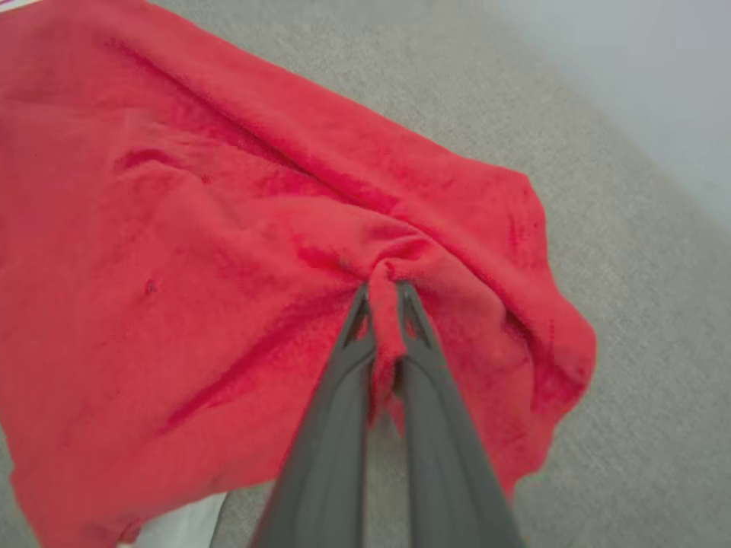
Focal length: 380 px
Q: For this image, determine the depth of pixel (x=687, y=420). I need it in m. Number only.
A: 0.191
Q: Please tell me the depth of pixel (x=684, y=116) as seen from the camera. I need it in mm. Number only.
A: 374
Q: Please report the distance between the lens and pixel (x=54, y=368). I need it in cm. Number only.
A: 16.7
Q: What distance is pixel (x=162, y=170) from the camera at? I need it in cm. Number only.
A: 19.0
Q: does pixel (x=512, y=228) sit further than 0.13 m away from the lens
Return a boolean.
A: true
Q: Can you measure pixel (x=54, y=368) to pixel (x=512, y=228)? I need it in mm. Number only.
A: 235
